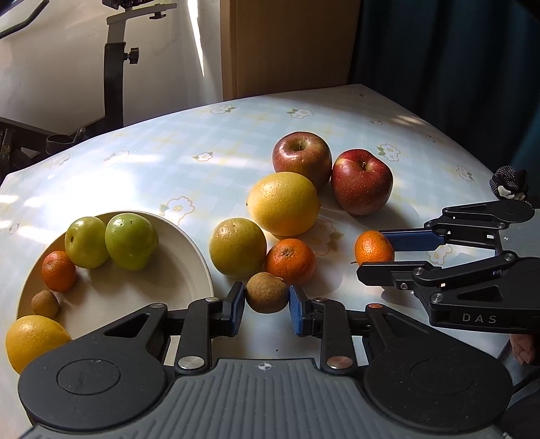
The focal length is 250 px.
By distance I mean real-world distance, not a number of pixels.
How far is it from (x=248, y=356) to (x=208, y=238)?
0.372ft

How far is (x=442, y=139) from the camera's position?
0.390 m

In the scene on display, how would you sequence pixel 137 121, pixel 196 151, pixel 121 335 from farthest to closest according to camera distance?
pixel 137 121, pixel 196 151, pixel 121 335

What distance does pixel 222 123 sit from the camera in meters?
0.370

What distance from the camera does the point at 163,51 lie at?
0.753 meters

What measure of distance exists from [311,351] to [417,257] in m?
0.144

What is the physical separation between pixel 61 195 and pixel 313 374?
37.2 centimetres

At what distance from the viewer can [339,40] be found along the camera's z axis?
1.471ft

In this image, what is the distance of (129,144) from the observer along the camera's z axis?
13.23 inches

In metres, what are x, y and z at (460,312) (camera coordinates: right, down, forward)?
(0.097, 0.042, 0.093)

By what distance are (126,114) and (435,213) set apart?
110.1cm

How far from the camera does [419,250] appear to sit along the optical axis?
17.7 centimetres

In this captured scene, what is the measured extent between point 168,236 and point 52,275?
11.8 cm

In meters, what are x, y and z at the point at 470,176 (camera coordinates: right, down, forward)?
(0.346, -0.088, 0.318)

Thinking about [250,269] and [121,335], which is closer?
[121,335]

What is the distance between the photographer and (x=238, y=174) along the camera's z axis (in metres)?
0.289

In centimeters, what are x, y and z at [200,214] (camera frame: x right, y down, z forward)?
(-6.7, -1.4, 24.9)

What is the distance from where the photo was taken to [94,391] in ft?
0.133

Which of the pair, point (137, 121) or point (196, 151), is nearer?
point (196, 151)

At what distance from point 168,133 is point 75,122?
80.3 cm

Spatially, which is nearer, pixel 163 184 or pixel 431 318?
pixel 431 318

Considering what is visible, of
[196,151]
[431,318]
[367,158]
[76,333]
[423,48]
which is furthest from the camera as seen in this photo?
[423,48]

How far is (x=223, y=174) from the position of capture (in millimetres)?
288
